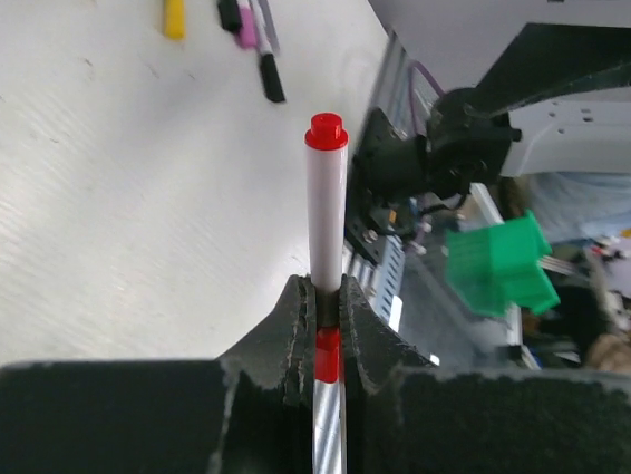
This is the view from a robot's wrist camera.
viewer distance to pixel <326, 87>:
0.442 m
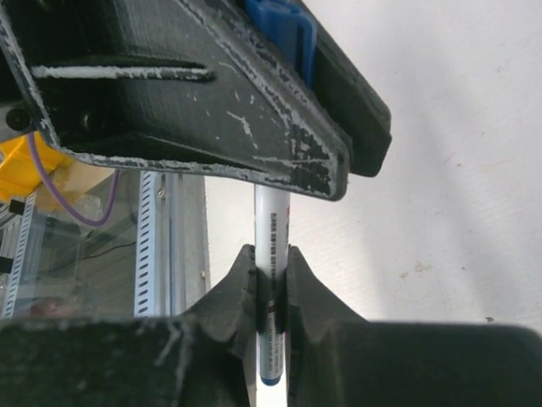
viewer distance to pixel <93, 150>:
0.101 m
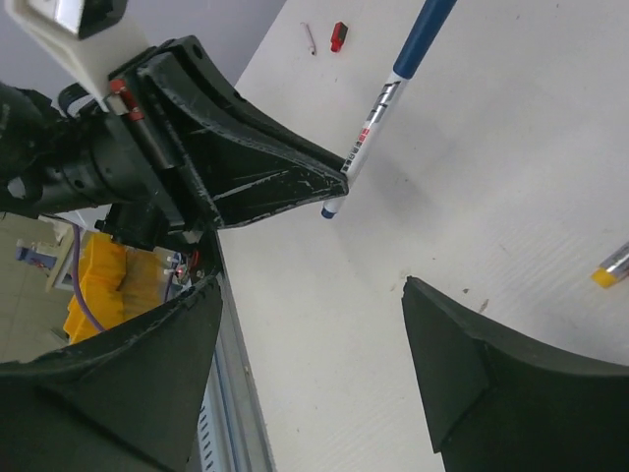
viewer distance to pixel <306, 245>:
0.399 m
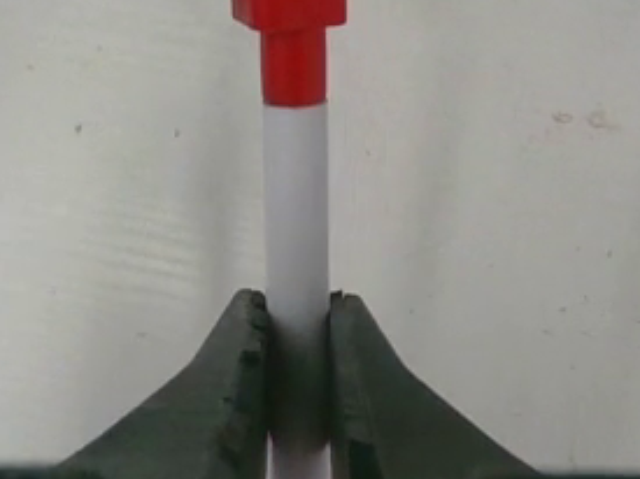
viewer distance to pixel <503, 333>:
0.282 m
